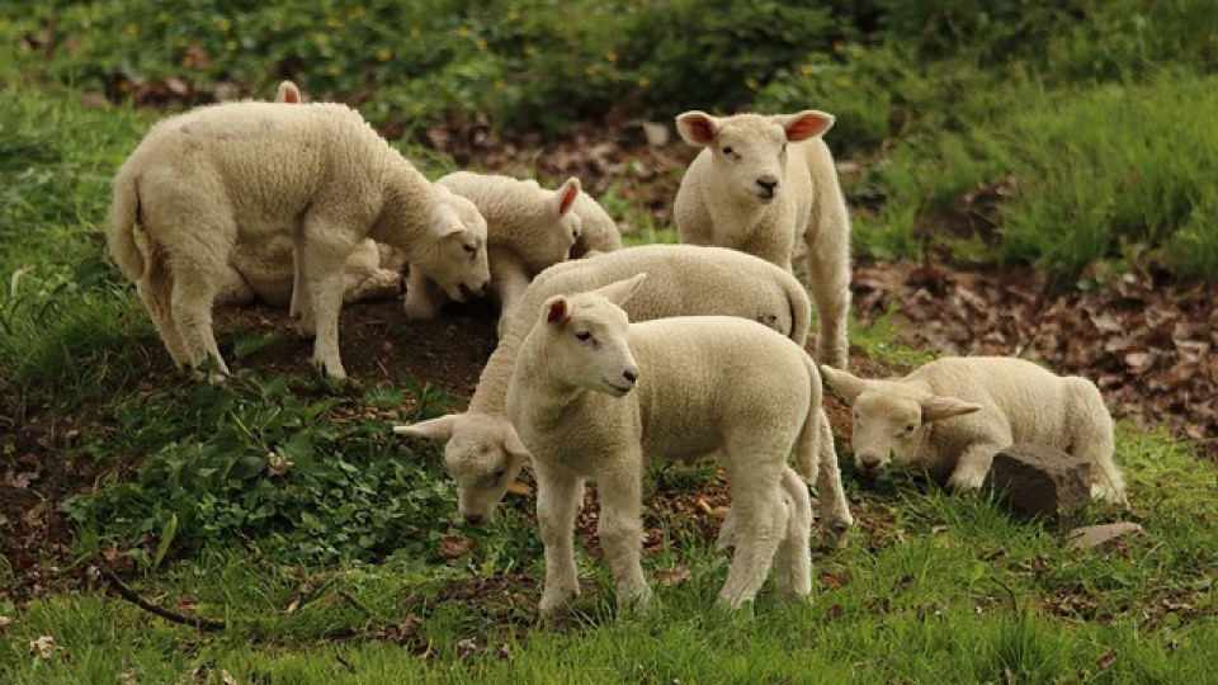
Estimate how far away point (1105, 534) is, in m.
16.08
